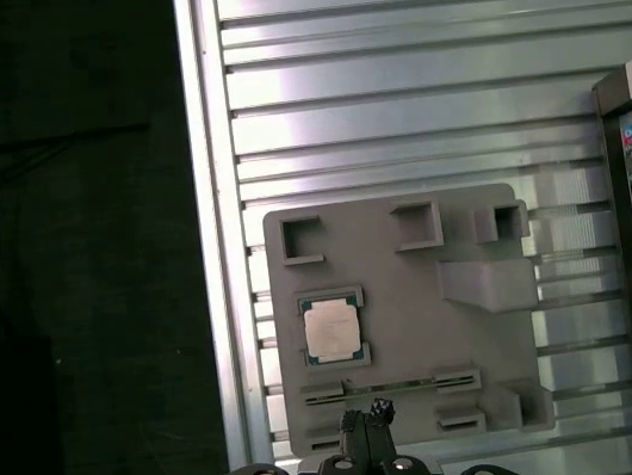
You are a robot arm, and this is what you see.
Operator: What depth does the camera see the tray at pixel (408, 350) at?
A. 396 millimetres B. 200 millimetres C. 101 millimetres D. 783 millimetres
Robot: A. 396 millimetres
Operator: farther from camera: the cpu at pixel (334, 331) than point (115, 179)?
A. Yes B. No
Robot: B. No
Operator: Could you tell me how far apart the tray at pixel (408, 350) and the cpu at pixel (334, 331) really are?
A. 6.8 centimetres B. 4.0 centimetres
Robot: A. 6.8 centimetres
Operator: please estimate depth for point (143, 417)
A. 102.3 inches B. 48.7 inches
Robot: B. 48.7 inches
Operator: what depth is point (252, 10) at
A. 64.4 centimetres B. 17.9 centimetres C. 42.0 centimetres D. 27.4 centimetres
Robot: C. 42.0 centimetres
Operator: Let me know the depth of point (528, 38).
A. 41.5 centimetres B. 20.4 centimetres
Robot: A. 41.5 centimetres
